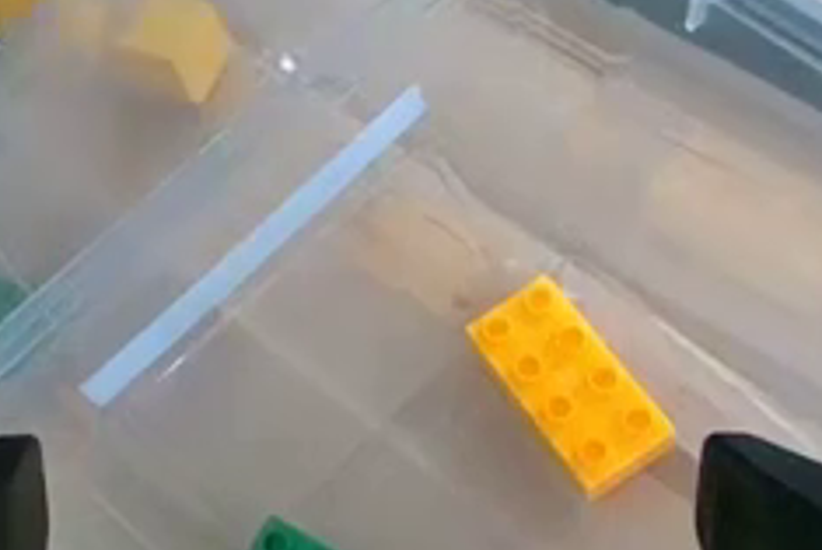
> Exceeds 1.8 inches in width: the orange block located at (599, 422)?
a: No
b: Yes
a: No
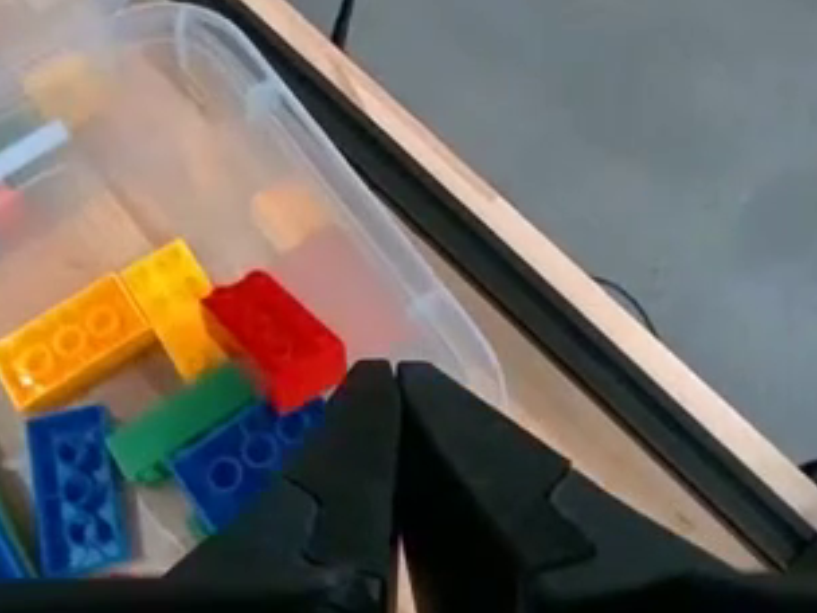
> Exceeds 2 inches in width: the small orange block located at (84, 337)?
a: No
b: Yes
a: No
